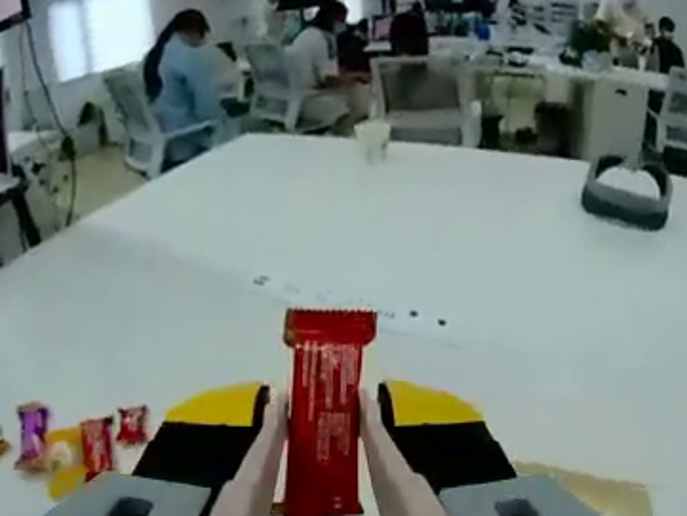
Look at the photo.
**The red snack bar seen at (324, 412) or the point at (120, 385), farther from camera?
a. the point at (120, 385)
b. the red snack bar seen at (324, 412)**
a

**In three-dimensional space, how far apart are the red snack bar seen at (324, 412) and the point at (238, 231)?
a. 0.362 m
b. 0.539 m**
b

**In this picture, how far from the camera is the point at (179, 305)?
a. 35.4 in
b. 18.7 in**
b

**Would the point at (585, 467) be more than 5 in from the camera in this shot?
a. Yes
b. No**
a

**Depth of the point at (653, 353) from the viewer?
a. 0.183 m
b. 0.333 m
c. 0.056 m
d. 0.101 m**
b

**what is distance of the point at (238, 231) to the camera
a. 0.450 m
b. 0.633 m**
b

